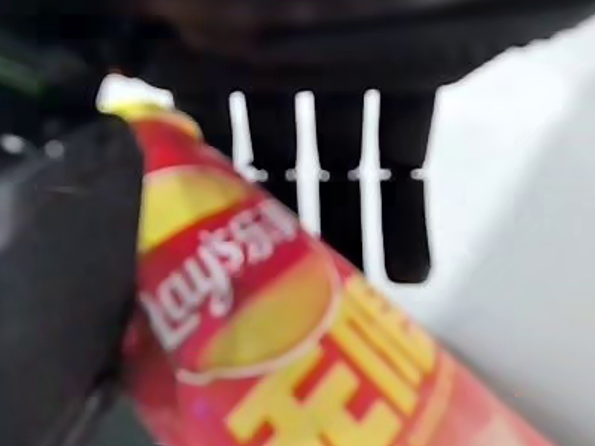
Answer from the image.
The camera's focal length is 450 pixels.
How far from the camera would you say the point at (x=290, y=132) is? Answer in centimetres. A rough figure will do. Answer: 16 cm from the camera.
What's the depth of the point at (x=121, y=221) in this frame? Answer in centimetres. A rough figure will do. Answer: The camera is 8 cm from the point at (x=121, y=221).
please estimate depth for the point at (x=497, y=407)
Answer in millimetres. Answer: Around 113 mm.
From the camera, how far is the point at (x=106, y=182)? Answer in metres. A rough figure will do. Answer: The depth is 0.07 m.
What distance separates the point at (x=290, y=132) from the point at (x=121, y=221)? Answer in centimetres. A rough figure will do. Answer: Roughly 9 cm.
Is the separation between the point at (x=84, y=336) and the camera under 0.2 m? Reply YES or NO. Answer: YES.
